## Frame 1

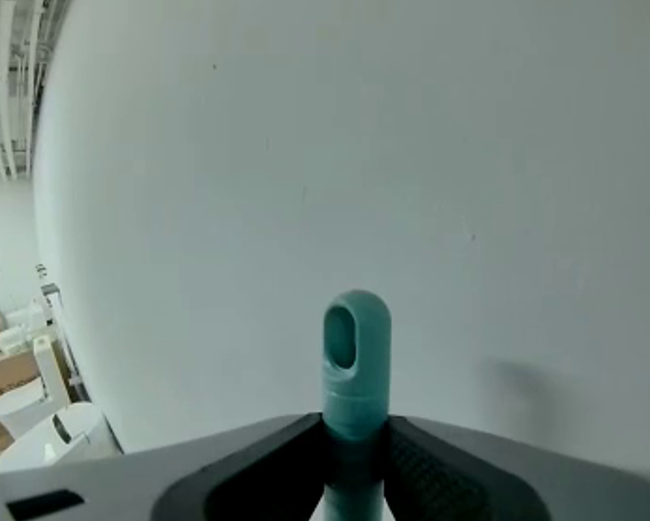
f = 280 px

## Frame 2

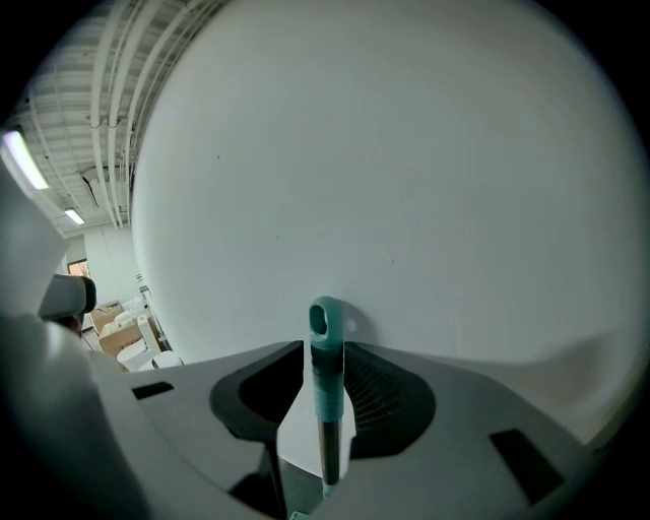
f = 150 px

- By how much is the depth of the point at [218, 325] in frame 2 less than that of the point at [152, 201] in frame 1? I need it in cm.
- 5.6cm.
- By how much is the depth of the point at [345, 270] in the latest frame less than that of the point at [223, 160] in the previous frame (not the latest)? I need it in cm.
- 8.1cm.
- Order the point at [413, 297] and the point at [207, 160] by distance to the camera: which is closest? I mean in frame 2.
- The point at [413, 297].
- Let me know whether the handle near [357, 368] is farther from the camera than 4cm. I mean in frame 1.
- Yes.
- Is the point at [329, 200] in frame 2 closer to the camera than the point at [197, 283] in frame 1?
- Yes.
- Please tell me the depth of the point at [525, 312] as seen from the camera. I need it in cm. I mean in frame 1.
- 9.2cm.
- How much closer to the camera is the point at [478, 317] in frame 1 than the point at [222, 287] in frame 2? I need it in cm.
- 6.9cm.
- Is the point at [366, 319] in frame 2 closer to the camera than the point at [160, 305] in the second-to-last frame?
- Yes.
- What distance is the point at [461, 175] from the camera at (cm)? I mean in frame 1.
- 9.9cm.
